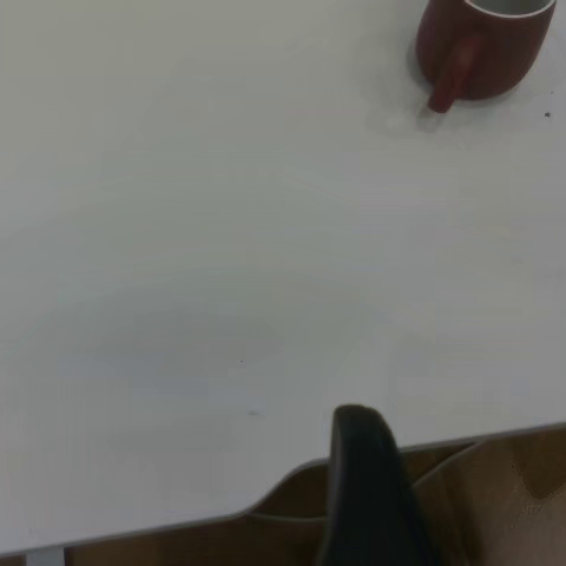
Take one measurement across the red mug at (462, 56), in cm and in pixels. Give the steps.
Actual size ≈ 8.4 cm
Endpoints: (418, 56), (535, 56)
Size in the image = 535 - 418 = 117 px
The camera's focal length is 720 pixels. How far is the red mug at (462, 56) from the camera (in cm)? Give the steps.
Depth = focal length × actual size / size in the image = 720 × 8.4 / 117 = 51.7 cm
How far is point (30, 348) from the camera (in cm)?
49.1
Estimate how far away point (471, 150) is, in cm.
55.4
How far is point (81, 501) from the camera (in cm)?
44.8
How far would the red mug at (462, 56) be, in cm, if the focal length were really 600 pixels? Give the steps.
Depth = focal length × actual size / size in the image = 600 × 8.4 / 117 = 43.1 cm
